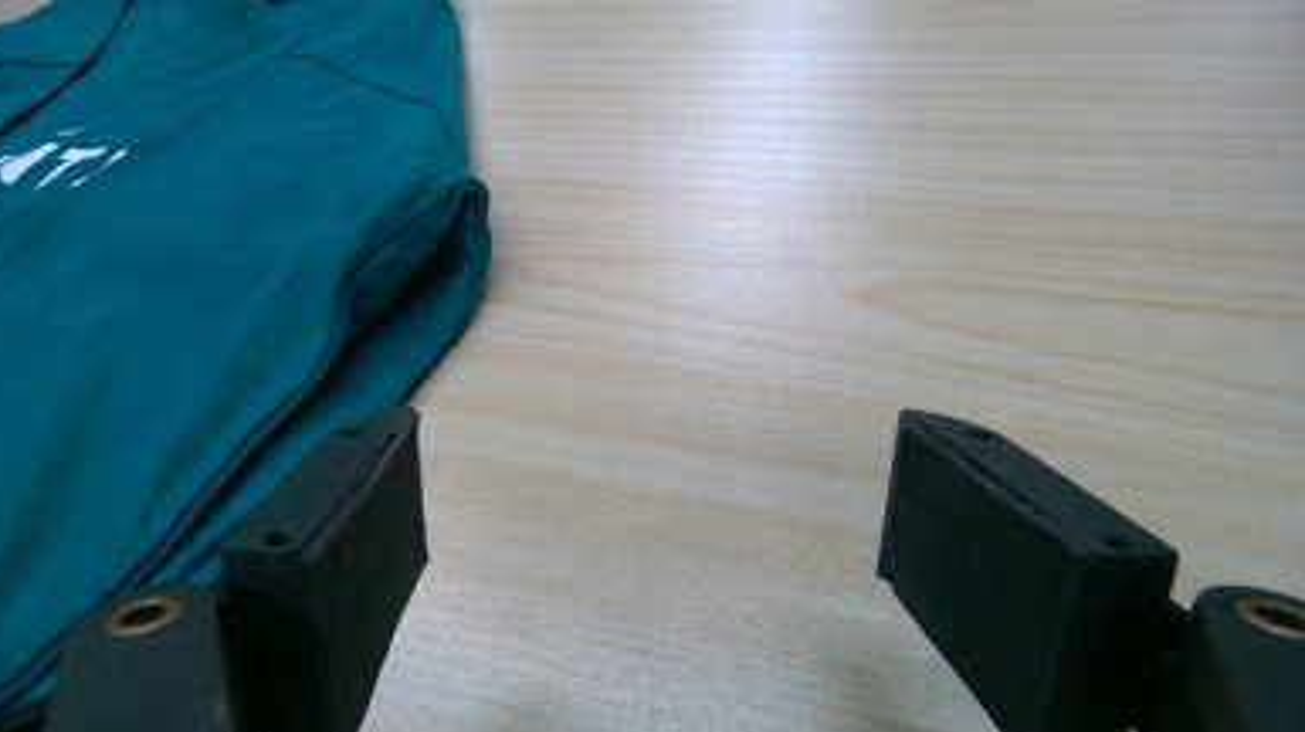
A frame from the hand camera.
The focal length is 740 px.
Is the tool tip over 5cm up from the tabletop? Nope
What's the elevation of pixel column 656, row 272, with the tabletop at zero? Roughly 0.0cm
